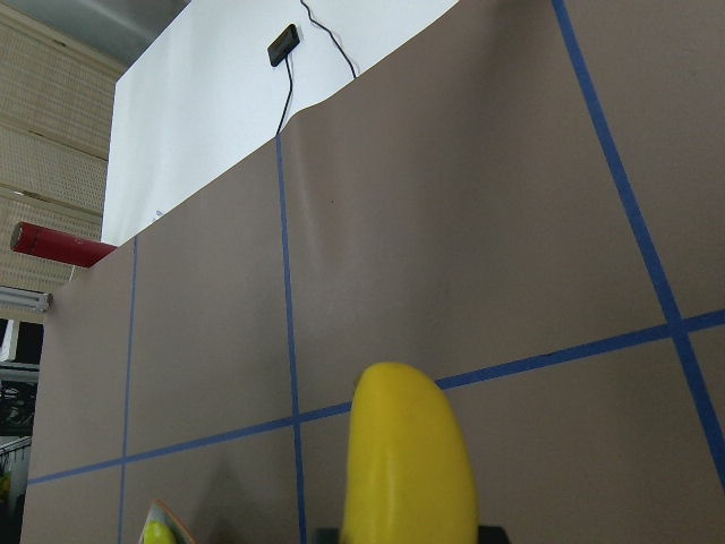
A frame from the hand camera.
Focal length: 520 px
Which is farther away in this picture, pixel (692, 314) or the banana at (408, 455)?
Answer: Pixel (692, 314).
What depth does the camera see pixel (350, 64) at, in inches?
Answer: I'd estimate 33.5 inches.
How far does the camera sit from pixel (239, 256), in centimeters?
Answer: Roughly 74.6 centimeters from the viewpoint.
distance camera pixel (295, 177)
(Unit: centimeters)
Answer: About 70.4 centimeters from the camera.
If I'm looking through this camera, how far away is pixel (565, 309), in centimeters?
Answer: The camera is 42.9 centimeters from pixel (565, 309).
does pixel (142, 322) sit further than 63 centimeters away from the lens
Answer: yes
